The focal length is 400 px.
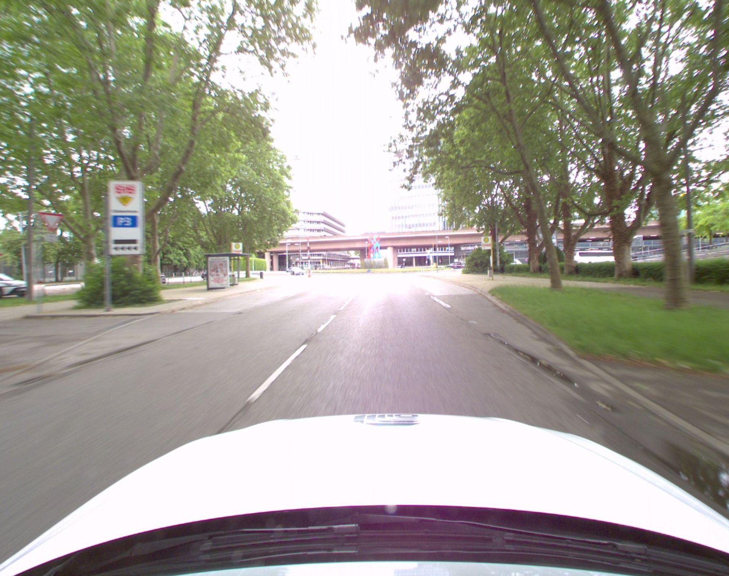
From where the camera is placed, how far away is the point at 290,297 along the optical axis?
22.1 m

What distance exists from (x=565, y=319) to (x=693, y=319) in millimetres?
2263

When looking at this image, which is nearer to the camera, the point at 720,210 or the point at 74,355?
the point at 74,355

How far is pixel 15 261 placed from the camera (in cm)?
4243

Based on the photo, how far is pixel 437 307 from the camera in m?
14.8

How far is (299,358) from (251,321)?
5.82 meters

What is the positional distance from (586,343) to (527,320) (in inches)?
121

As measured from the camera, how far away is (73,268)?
5598 centimetres

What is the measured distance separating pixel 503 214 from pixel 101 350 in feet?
138

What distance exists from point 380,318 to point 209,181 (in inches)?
958

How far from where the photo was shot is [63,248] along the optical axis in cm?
4891

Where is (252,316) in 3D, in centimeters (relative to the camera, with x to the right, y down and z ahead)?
(-371, 90, 1352)

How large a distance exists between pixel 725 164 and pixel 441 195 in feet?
114

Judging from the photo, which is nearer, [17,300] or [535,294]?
[535,294]

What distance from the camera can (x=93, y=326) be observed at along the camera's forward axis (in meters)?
12.1

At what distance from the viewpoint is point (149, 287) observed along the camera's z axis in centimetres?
1736

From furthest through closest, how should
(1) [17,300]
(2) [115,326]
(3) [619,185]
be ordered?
(3) [619,185]
(1) [17,300]
(2) [115,326]

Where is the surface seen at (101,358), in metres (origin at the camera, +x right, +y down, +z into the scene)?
(-5.09, 1.32, 8.07)

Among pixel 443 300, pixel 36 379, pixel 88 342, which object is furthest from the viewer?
pixel 443 300

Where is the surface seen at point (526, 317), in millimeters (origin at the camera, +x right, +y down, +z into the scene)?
(4071, 714, 9861)

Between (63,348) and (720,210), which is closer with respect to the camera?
(63,348)

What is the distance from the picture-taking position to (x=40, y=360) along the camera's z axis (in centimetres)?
767

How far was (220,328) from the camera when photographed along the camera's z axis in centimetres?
1094
